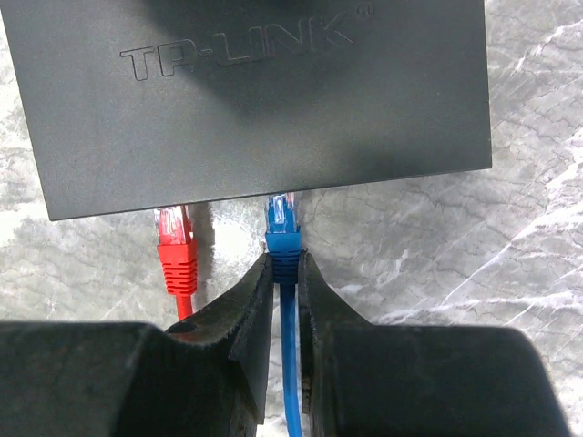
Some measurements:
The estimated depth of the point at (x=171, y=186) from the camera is 12.7 cm.
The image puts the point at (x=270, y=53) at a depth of 11.4 cm.
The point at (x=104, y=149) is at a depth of 12.6 cm.
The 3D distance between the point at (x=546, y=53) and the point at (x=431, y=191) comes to 6.4 cm.
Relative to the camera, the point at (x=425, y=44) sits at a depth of 11.0 cm.
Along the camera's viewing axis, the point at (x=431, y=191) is 14.2 cm out.
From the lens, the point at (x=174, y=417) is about 3.6 cm away.
